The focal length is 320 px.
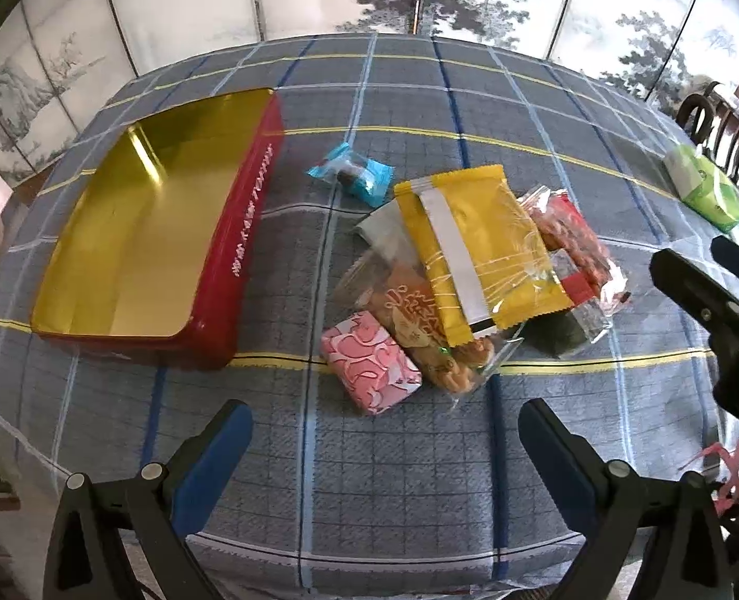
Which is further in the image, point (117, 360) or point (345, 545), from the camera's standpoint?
point (117, 360)

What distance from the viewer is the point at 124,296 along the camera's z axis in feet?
0.65

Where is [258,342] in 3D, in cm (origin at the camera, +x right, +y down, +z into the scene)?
(-6.5, 2.4, 17.9)

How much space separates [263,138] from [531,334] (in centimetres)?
23.1

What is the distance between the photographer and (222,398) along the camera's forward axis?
16.4 centimetres

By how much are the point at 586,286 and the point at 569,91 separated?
43.1 centimetres

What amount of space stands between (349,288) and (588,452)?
0.15 m

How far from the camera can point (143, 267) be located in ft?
0.68

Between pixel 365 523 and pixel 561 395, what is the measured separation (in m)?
0.13

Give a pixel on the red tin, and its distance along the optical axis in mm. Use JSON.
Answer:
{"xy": [232, 268], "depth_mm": 175}

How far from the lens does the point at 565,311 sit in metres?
0.15

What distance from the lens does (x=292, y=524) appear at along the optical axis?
5.15 inches

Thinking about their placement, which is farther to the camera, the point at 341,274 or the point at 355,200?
the point at 355,200

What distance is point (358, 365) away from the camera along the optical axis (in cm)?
15.1

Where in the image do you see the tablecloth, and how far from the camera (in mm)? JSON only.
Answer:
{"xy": [388, 465], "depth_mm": 148}

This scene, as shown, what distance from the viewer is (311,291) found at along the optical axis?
19.3 centimetres

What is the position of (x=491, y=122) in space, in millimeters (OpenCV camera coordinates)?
(126, -190, 284)

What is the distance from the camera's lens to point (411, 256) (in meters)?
0.18

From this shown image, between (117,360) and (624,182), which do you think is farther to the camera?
(624,182)
